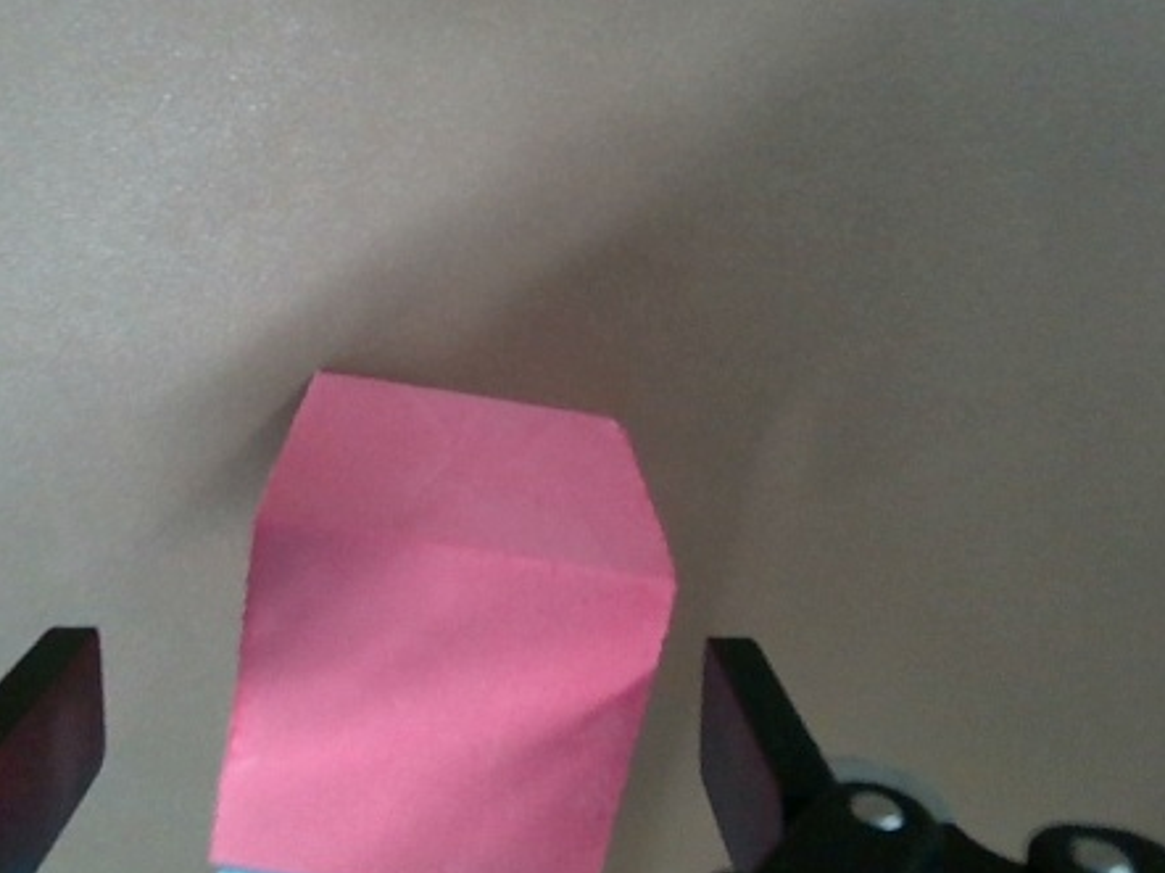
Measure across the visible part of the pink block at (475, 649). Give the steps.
Physical size: about 5.8 cm
Endpoints: (245, 615), (652, 675)
Apparent size = sqrt((652 - 245)^2 + (675 - 615)^2) = 411 px
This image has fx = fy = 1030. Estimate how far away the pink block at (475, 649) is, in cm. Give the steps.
Depth = focal length * physical size / apparent size = 1030 * 5.8 / 411 = 14.5 cm
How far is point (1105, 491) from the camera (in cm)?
19.9
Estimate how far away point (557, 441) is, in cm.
18.1
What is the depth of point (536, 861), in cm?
15.4
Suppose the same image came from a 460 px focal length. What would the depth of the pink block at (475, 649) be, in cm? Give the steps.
Depth = focal length * physical size / apparent size = 460 * 5.8 / 411 = 6.5 cm
